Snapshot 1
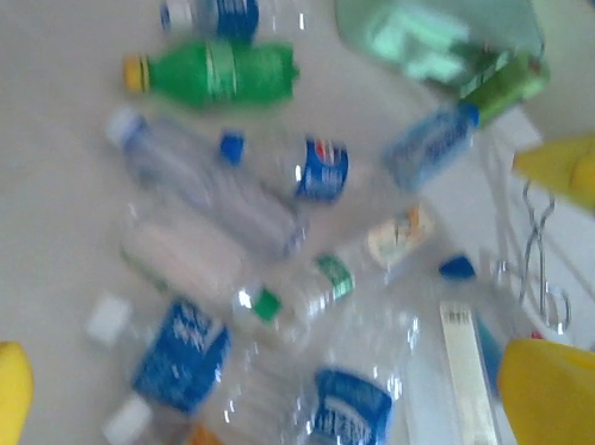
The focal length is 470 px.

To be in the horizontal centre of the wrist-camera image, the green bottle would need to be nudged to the right.
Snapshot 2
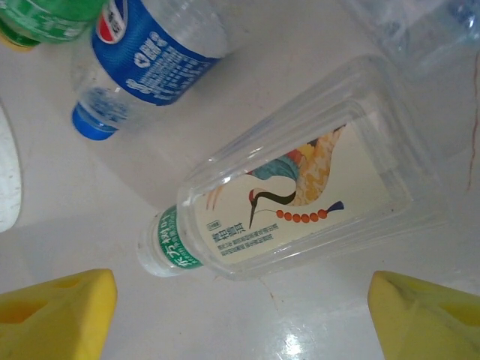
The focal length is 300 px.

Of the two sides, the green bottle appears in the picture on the left.
